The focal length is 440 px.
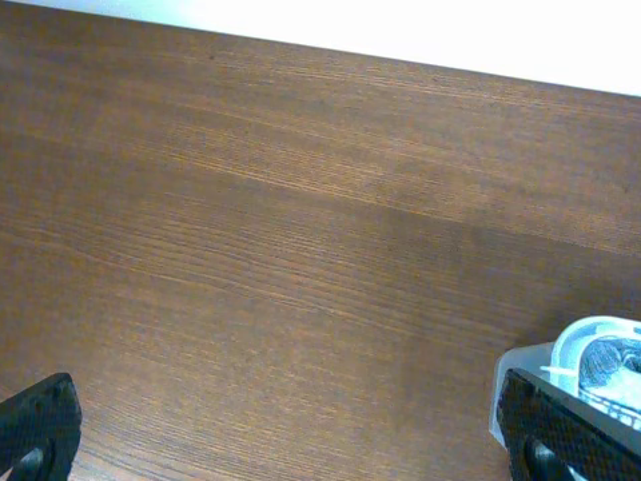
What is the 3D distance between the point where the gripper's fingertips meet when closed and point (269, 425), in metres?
0.286

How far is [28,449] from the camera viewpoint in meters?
0.074

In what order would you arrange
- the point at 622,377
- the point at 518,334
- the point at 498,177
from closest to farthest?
the point at 622,377
the point at 518,334
the point at 498,177

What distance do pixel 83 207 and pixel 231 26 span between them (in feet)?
0.759

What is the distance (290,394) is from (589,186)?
12.43 inches

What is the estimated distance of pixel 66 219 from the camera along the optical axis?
15.67 inches

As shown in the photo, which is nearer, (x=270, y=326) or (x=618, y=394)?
(x=618, y=394)

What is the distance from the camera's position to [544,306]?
371mm

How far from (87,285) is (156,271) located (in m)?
0.066

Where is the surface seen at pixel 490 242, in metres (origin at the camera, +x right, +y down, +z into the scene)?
(0.146, 0.002, 0.384)

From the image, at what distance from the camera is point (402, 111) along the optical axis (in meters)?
0.414

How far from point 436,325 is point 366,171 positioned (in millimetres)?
148

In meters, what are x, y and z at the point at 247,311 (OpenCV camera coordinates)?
(-0.064, 0.062, 0.375)

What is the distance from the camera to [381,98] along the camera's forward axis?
1.369ft

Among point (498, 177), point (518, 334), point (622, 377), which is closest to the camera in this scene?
point (622, 377)

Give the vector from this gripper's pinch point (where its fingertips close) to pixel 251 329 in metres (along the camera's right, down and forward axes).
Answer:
(-0.052, 0.043, 0.276)

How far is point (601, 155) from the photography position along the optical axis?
399 mm

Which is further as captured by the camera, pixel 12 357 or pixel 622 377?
pixel 12 357

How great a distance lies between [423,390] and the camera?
1.174ft

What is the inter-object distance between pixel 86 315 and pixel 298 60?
31.5 cm

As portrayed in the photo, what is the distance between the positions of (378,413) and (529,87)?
12.81 inches

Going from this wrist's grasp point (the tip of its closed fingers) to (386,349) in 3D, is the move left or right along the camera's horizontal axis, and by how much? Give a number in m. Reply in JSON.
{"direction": "right", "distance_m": 0.062}

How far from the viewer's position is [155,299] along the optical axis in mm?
379

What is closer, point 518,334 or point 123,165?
point 518,334

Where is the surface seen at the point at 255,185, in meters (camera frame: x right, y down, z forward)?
(-0.061, -0.051, 0.401)

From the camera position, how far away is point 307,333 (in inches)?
14.55

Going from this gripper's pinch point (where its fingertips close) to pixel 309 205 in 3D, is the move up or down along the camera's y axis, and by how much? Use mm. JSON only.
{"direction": "up", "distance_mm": 66}
